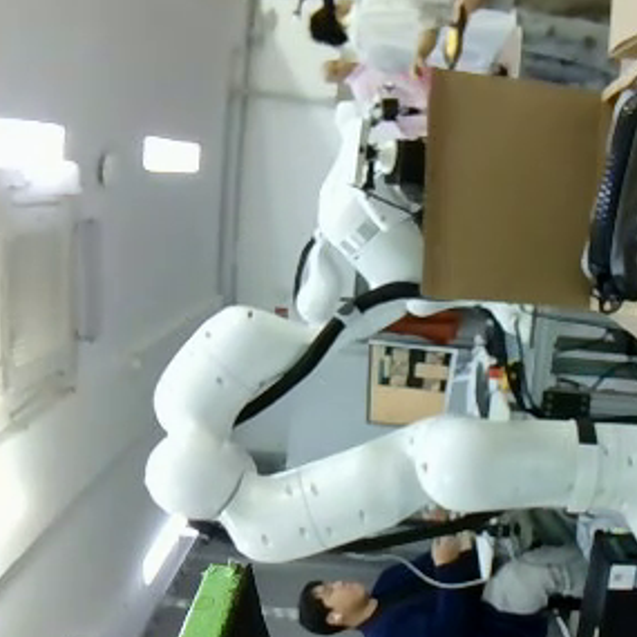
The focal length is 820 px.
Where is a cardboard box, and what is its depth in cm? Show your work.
Pixel: (512, 146)
Edge pixels: (576, 307), (587, 93)
Apparent size = sqrt((587 - 576)**2 + (307 - 93)**2) = 214 px
True size ~ 25.2 cm
Depth = focal length * true size / apparent size = 820 * 25.2 / 214 = 96.6 cm
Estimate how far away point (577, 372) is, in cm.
252.2
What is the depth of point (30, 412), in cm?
300.1
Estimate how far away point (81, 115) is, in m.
3.262
